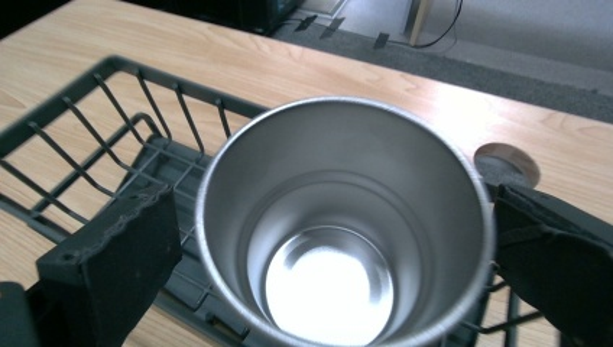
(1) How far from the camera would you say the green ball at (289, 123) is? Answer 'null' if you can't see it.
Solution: null
(2) How far away from the viewer does the shiny steel cup at (340, 210) sit? Answer 'null' if you can't see it.
Solution: approximately 0.134m
